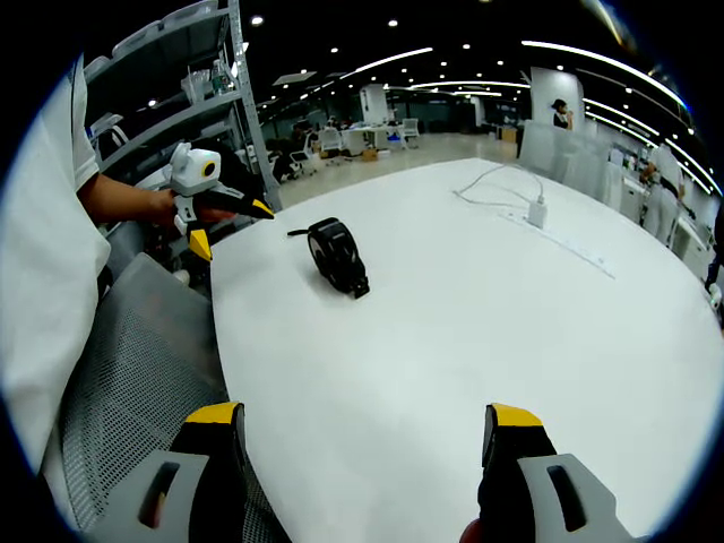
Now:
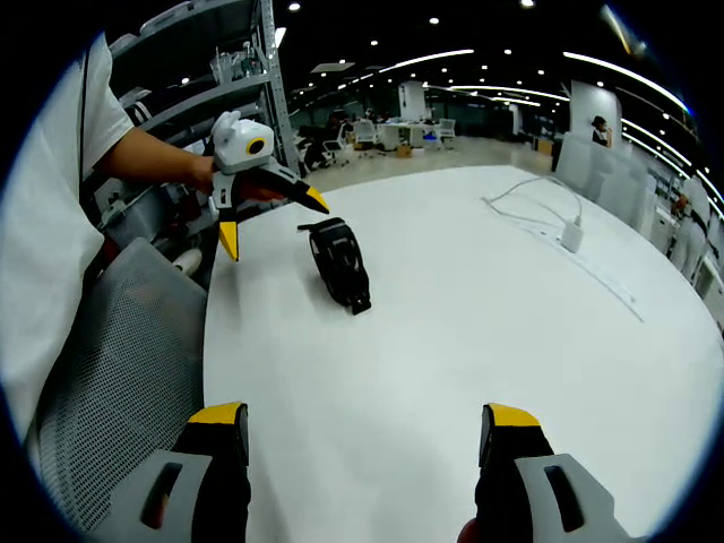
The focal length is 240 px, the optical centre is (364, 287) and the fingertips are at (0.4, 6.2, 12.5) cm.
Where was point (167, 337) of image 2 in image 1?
[179, 344]
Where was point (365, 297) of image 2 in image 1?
[364, 283]
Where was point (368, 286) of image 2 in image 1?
[365, 273]
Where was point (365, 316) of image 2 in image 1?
[366, 298]
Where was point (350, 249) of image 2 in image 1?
[347, 241]
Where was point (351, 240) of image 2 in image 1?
[347, 234]
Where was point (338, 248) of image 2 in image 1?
[338, 241]
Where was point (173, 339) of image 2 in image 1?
[185, 346]
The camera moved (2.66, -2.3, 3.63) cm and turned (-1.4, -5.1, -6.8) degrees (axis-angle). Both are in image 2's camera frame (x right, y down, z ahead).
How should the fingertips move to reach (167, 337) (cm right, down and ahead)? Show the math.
Match in image 1: (179, 344)
Lens distortion: too large to triangulate
Estimated depth ≈ 21.9 cm
Right of the camera ≈ -24.3 cm
Down from the camera ≈ 6.2 cm
Offset = (right, down, depth) - fingertips = (-24.3, 6.2, 21.9) - (0.4, 6.2, 12.5) = (-24.7, 0.0, 9.4) cm
Between the fingers? no
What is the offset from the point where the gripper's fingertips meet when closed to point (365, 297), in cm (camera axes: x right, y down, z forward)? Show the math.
Match in image 1: (364, 283)
Lens distortion: small
Without the rotation = (364, 283) rotated by (1.4, 5.1, 6.8) degrees = (386, 278)
Shift in x = 386 - 365 = 21 px
Pixels from centre = 386 - 364 = 22 px
Depth = (focal length * move right - pixels from centre * move ahead) / shift = (240 * 2.66 - 22 * 3.63) / 21 = (638.4 - 79.86) / 21 = 558.54 / 21 = 26.6 cm
Right of the camera = (x - centre x) * depth / focal length = (365 - 364) * 26.6 / 240 = 0.1 cm
Down from the camera = (y - centre y) * depth / focal length = (297 - 287) * 26.6 / 240 = 1.1 cm
Offset = (right, down, depth) - fingertips = (0.1, 1.1, 26.6) - (0.4, 6.2, 12.5) = (-0.3, -5.1, 14.1) cm
Between the fingers? no
